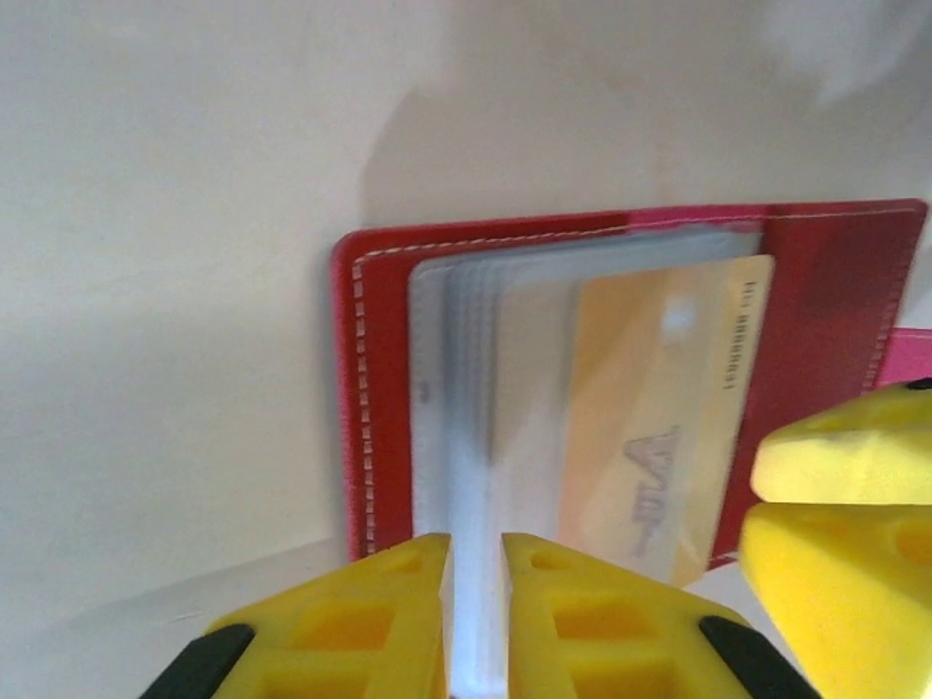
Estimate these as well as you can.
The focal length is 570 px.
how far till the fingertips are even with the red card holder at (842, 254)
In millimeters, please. Along where the gripper points, the separation between its tips and the red card holder at (842, 254) is 75 mm.
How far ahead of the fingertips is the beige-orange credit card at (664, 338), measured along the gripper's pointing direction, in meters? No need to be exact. Counting only the direction the gripper points, the beige-orange credit card at (664, 338) is ahead of the jaw tips by 0.04 m.
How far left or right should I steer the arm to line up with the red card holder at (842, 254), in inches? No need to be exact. Seen from the wrist camera, the red card holder at (842, 254) is offset from the fingertips by 4 in to the right.
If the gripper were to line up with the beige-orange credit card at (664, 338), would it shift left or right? To grasp the beige-orange credit card at (664, 338), the jaws have to slide right.
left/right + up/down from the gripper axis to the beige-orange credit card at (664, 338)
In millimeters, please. The alignment correction needed for the beige-orange credit card at (664, 338) in the gripper's frame is 38 mm to the right and 24 mm up.
